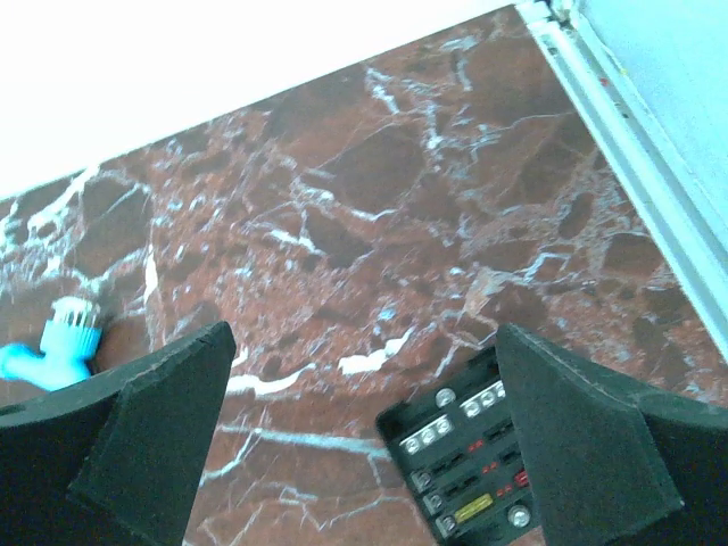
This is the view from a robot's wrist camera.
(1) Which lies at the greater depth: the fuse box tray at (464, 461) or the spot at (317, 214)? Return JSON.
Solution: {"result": "spot at (317, 214)"}
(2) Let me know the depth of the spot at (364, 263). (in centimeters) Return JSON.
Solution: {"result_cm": 32.9}
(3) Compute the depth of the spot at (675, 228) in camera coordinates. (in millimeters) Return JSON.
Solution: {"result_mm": 280}
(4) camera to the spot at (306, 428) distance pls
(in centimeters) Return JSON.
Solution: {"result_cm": 29.1}
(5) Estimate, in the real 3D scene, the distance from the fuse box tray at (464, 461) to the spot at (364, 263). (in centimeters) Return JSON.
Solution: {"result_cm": 15.2}
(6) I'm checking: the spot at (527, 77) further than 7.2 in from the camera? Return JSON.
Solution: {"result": true}
